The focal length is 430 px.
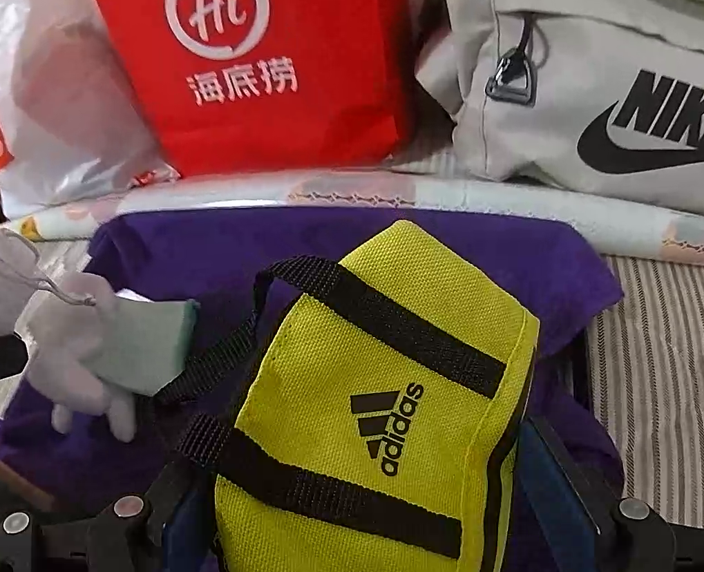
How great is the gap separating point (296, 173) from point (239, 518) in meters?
0.26

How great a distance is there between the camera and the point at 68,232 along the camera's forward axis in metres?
0.36

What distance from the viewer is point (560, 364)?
0.19 metres

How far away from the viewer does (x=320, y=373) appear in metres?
0.10

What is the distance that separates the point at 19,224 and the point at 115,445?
1.078ft

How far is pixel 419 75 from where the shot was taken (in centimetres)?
28.5

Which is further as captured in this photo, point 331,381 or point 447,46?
point 447,46

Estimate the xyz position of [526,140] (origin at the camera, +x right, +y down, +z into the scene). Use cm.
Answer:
(11.1, -9.6, 24.8)

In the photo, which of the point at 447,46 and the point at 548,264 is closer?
the point at 548,264

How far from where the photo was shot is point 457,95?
0.927 ft

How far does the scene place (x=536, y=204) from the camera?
0.24 m

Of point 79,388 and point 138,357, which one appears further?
point 138,357

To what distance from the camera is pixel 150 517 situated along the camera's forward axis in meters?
0.07

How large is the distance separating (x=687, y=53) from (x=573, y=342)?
0.21m

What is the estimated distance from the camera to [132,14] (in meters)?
0.26

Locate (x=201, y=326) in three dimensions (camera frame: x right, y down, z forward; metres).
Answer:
(-0.098, 0.025, 0.263)

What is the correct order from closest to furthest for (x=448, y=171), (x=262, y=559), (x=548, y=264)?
(x=262, y=559), (x=548, y=264), (x=448, y=171)

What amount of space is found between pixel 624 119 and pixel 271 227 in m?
0.24

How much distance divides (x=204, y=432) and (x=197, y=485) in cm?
1.2

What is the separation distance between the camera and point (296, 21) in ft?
0.82

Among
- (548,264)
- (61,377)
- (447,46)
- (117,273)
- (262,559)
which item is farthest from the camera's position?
(117,273)

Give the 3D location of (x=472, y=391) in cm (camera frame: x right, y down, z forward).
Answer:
(3.1, 2.7, 10.3)

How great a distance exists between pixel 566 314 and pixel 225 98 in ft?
0.95
